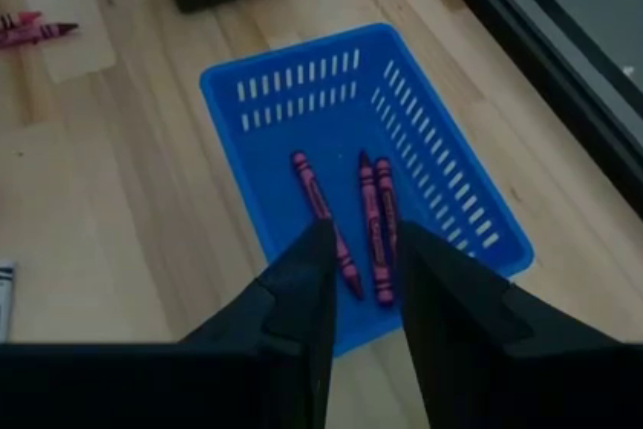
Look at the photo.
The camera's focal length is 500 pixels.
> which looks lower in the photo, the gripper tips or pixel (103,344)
pixel (103,344)
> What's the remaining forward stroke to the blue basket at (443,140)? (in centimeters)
15.1
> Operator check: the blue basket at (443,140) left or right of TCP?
right
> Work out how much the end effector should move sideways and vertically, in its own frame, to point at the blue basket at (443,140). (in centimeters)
right 5.2 and down 2.8
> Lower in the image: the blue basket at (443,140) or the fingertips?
the fingertips
